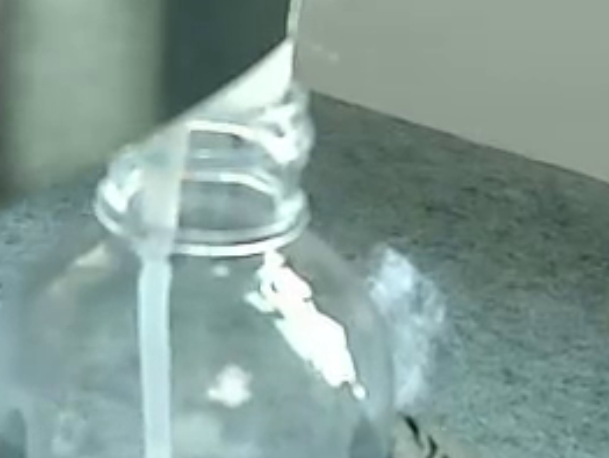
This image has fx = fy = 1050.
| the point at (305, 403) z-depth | 0.102 m |
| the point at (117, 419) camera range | 0.099 m |
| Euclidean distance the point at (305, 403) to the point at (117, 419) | 0.018 m |
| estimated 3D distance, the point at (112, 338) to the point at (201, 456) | 0.015 m |
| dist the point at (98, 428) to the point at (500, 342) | 0.256 m |
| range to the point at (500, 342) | 0.341 m |
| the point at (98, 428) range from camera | 0.099 m |
